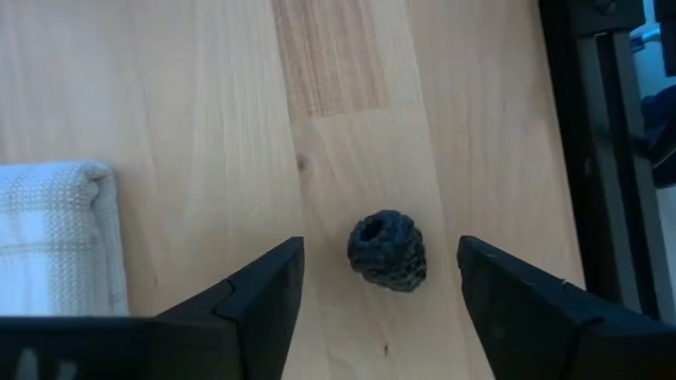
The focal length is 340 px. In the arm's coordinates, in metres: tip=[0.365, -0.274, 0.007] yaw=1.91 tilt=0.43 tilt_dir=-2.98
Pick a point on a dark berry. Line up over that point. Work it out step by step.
Dark berry: pixel (388, 250)
Spot straight below the gripper: (372, 253)
Offset right in the picture ≈ 0.003 m
Offset up in the picture ≈ 0.001 m
Picture right, in the arm's axes = (cos(yaw), sin(yaw)) = (cos(1.91), sin(1.91)) = (-0.333, 0.943)
Picture up, in the arm's axes = (-sin(yaw), cos(yaw)) = (-0.943, -0.333)
Move = offset right * picture right + offset up * picture up = 0.003 * (-0.333, 0.943) + 0.001 * (-0.943, -0.333) = (-0.002, 0.002) m
Goal = tip + move = (0.365, -0.274) + (-0.002, 0.002) = (0.363, -0.272) m
Distance to move = sqrt((-0.002)^2 + 0.002^2) = 0.003 m
Lined up to begin with (within 0.02 m)? 0.003 < 0.02, so yes
